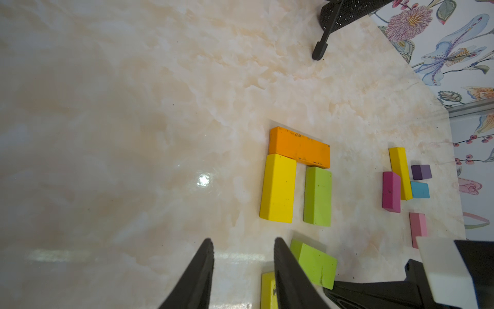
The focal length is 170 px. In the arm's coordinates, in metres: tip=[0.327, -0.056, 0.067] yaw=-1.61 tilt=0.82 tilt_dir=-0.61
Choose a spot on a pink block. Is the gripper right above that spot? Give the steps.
Pink block: at (417, 227)
Spot straight below the gripper: (210, 227)
Offset right in the image ~ 0.403 m
Offset up in the image ~ -0.039 m
Image right, in the arm's axes = (cos(yaw), sin(yaw)) = (cos(-1.61), sin(-1.61)) = (-0.039, -0.999)
Image up, in the arm's axes = (-sin(yaw), cos(yaw)) = (0.999, -0.039)
Move = offset right * image right + offset up * image up = 0.403 * (-0.039, -0.999) + (-0.039) * (0.999, -0.039) = (-0.055, -0.401) m
New position = tip + move = (0.327, -0.056) + (-0.055, -0.401) = (0.272, -0.457) m
Distance to move = sqrt((-0.055)**2 + (-0.401)**2) = 0.405 m
Lined up (within 0.02 m)? 0.405 >= 0.02, so no
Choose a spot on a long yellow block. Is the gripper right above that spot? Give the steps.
Long yellow block: at (400, 173)
Spot straight below the gripper: (210, 227)
Offset right in the image ~ 0.354 m
Offset up in the image ~ 0.052 m
Image right, in the arm's axes = (cos(yaw), sin(yaw)) = (cos(-1.61), sin(-1.61)) = (-0.039, -0.999)
Image up, in the arm's axes = (-sin(yaw), cos(yaw)) = (0.999, -0.039)
Move = offset right * image right + offset up * image up = 0.354 * (-0.039, -0.999) + 0.052 * (0.999, -0.039) = (0.038, -0.356) m
New position = tip + move = (0.327, -0.056) + (0.038, -0.356) = (0.365, -0.412) m
Distance to move = sqrt(0.038**2 + (-0.356)**2) = 0.358 m
Lined up (within 0.02 m)? 0.358 >= 0.02, so no
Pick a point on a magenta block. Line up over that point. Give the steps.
Magenta block: at (391, 192)
Spot straight below the gripper: (210, 227)
Offset right in the image ~ 0.307 m
Offset up in the image ~ 0.022 m
Image right, in the arm's axes = (cos(yaw), sin(yaw)) = (cos(-1.61), sin(-1.61)) = (-0.039, -0.999)
Image up, in the arm's axes = (-sin(yaw), cos(yaw)) = (0.999, -0.039)
Move = offset right * image right + offset up * image up = 0.307 * (-0.039, -0.999) + 0.022 * (0.999, -0.039) = (0.010, -0.308) m
New position = tip + move = (0.327, -0.056) + (0.010, -0.308) = (0.337, -0.364) m
Distance to move = sqrt(0.010**2 + (-0.308)**2) = 0.308 m
Lined up to begin with (within 0.02 m)? 0.308 >= 0.02, so no
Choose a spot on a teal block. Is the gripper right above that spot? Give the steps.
Teal block: at (419, 190)
Spot straight below the gripper: (210, 227)
Offset right in the image ~ 0.428 m
Offset up in the image ~ 0.024 m
Image right, in the arm's axes = (cos(yaw), sin(yaw)) = (cos(-1.61), sin(-1.61)) = (-0.039, -0.999)
Image up, in the arm's axes = (-sin(yaw), cos(yaw)) = (0.999, -0.039)
Move = offset right * image right + offset up * image up = 0.428 * (-0.039, -0.999) + 0.024 * (0.999, -0.039) = (0.007, -0.429) m
New position = tip + move = (0.327, -0.056) + (0.007, -0.429) = (0.334, -0.485) m
Distance to move = sqrt(0.007**2 + (-0.429)**2) = 0.429 m
Lined up (within 0.02 m)? 0.429 >= 0.02, so no
